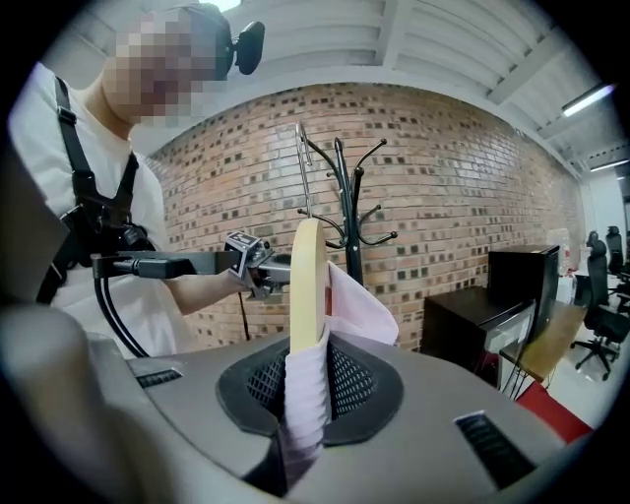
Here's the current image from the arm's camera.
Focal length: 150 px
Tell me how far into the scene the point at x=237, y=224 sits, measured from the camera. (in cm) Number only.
84.9
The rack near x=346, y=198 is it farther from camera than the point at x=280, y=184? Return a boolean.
False
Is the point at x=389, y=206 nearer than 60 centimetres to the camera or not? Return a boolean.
False
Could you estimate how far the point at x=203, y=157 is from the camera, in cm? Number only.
90.8
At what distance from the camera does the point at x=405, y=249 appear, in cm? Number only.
74.9
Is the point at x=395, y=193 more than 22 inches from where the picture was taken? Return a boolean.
True
